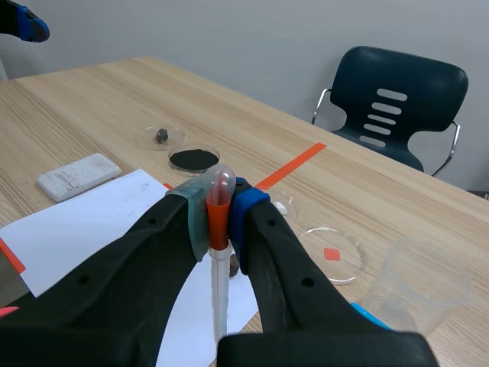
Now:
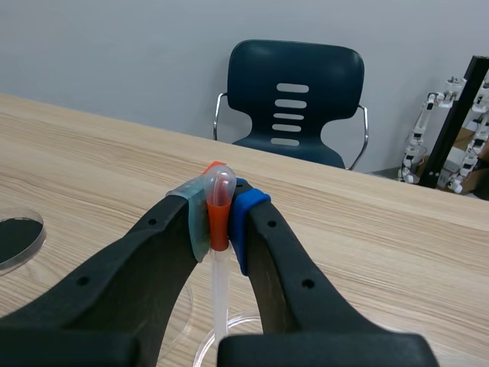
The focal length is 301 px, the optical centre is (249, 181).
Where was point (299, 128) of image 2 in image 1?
[388, 132]
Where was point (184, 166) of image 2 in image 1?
[298, 141]
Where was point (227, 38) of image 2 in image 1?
[342, 41]
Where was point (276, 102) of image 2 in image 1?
[373, 104]
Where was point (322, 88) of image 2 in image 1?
[420, 99]
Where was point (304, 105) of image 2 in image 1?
[399, 111]
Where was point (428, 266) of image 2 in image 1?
[452, 240]
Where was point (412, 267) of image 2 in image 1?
[441, 238]
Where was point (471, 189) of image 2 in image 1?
out of view
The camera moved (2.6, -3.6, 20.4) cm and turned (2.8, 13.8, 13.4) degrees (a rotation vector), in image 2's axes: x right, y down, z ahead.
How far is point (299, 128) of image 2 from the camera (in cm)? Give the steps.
In image 1: (388, 132)
Lens distortion: small
With the camera's turn undone = (388, 132) rotated by (-2.8, -13.8, -13.4) degrees = (295, 130)
Shift in x = 295 - 299 = -4 px, too small to triangulate
Estimated depth ≈ 114.0 cm
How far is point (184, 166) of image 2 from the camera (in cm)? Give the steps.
In image 1: (298, 141)
Lens distortion: small
With the camera's turn undone = (298, 141) rotated by (-2.8, -13.8, -13.4) degrees = (217, 154)
Shift in x = 217 - 184 = 33 px
Pixels from centre = 217 - 249 = -32 px
Depth = (focal length × move right - pixels from centre × move ahead) / shift = (301 × 2.6 - (-32) × 20.4) / 33 = (782.6 - (-652.8)) / 33 = 1435.4 / 33 = 43.5 cm
